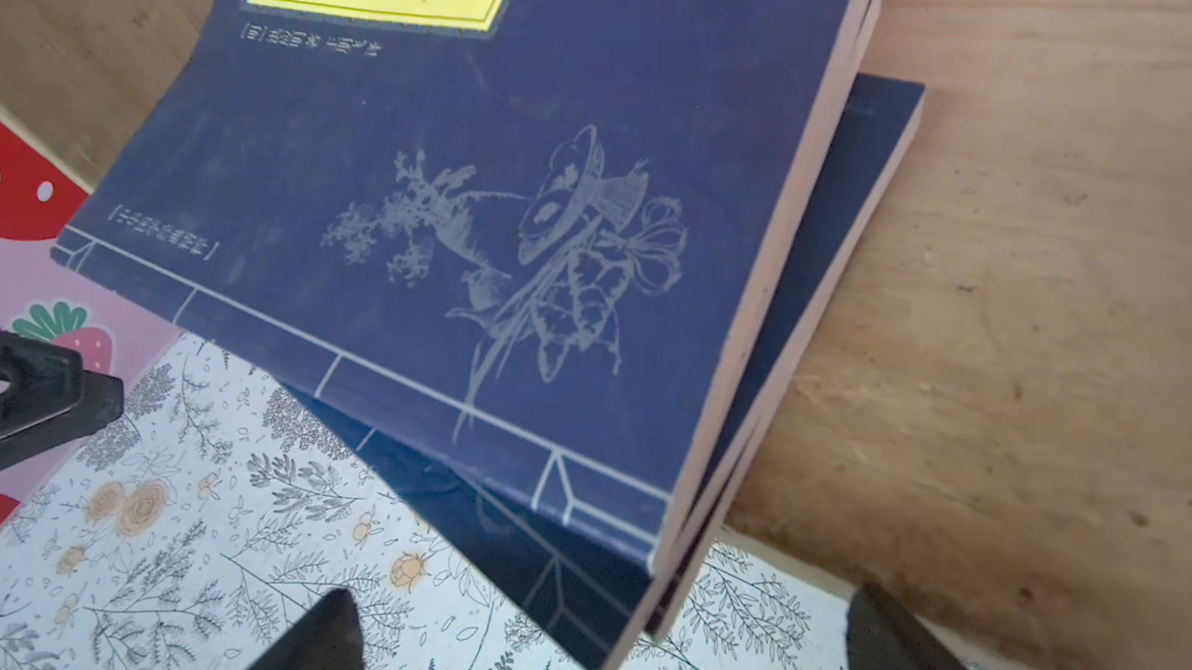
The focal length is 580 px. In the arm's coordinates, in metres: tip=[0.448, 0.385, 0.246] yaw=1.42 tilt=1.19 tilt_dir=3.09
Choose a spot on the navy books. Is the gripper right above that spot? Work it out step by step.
Navy books: at (458, 196)
Going straight down, the gripper lands at: (607, 626)
Error right in the image: about -0.023 m
Error up in the image: about 0.065 m
Image right, in the arm's axes = (cos(yaw), sin(yaw)) = (cos(1.42), sin(1.42)) = (0.150, 0.989)
Image up, in the arm's axes = (-sin(yaw), cos(yaw)) = (-0.989, 0.150)
Move = error right * image right + error up * image up = -0.023 * (0.150, 0.989) + 0.065 * (-0.989, 0.150) = (-0.068, -0.013) m
Goal = tip + move = (0.448, 0.385) + (-0.068, -0.013) = (0.380, 0.372) m
Length of the move = sqrt((-0.068)^2 + (-0.013)^2) = 0.069 m
Lined up (within 0.02 m)? 0.069 >= 0.02, so no
